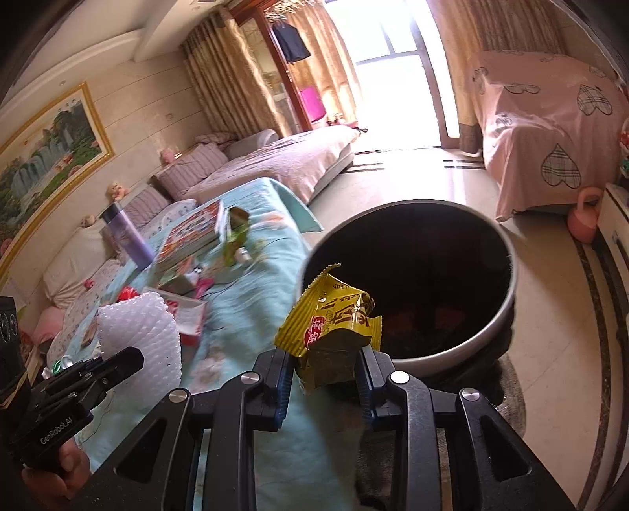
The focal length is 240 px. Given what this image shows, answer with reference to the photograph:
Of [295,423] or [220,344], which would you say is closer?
[295,423]

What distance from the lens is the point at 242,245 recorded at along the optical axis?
34.2 centimetres

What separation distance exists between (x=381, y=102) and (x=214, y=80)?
7.029 feet

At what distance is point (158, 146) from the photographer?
1975 millimetres

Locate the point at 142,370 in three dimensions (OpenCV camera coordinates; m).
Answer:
(-0.154, 0.087, 0.155)

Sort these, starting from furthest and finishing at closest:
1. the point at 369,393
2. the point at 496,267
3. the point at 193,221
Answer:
the point at 193,221, the point at 496,267, the point at 369,393

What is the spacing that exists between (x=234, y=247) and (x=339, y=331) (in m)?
0.295

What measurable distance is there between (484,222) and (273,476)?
27.4 centimetres

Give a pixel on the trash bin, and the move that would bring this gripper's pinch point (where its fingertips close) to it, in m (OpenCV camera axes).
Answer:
[487, 334], offset (0.103, 0.003, -0.009)

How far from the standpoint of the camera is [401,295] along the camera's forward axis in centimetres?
31.8

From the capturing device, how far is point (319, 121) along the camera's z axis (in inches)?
110.33

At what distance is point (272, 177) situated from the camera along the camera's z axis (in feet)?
4.118

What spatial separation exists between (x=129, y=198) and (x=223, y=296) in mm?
2336

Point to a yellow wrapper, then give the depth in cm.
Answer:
(333, 326), 9.4 cm

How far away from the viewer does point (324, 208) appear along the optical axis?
4.858ft

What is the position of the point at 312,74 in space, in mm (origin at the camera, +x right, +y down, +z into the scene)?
(-91, -2795, 2620)

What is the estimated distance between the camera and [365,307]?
107mm

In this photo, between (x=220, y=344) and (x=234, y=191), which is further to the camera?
(x=234, y=191)

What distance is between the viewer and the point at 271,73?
77.28 inches
